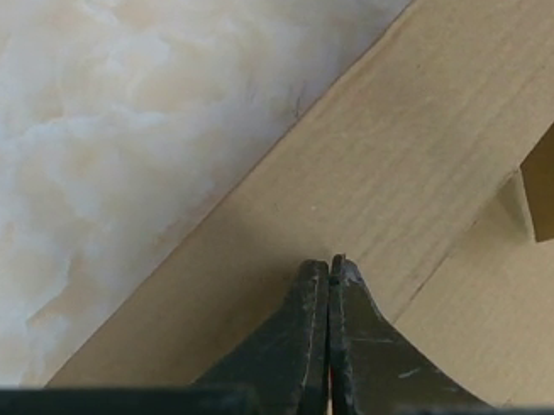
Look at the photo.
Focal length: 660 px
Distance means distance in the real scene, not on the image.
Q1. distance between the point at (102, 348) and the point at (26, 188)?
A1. about 112mm

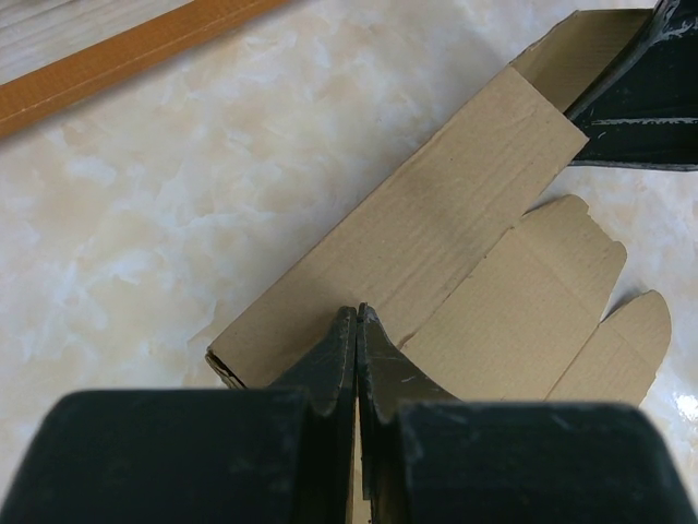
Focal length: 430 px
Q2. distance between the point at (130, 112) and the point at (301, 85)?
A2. about 101mm

